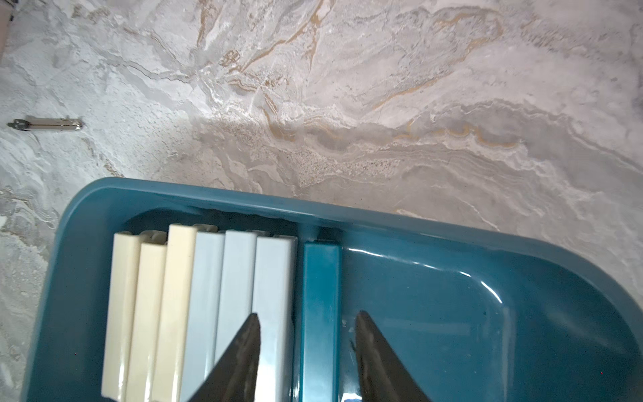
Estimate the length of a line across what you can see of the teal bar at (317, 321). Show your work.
Real size ≈ 2.6 cm
Endpoints: (301, 321), (339, 323)
Size in pixels = √((339 − 301)² + (323 − 321)²) = 38 px
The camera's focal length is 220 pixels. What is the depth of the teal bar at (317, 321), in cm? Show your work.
Distance from the camera = focal length × real size ÷ size in pixels = 220 × 2.6 ÷ 38 = 15.1 cm
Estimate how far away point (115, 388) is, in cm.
18.3
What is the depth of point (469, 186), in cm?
16.8
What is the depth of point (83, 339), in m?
0.18
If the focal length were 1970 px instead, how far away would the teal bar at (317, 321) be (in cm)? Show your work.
Distance from the camera = focal length × real size ÷ size in pixels = 1970 × 2.6 ÷ 38 = 134.8 cm
